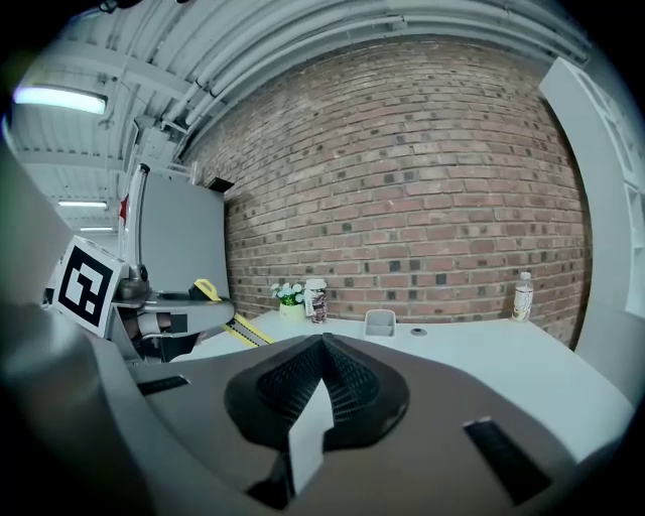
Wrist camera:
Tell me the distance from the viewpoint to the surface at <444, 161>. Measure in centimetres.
43.4 cm or so.
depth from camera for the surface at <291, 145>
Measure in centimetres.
69.3 cm from the camera.
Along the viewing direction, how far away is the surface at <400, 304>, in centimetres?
About 54.5 cm from the camera.
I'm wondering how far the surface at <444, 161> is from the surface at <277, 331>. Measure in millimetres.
Roughly 935 mm in a straight line.
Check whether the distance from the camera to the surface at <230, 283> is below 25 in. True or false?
false
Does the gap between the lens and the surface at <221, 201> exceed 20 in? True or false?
true
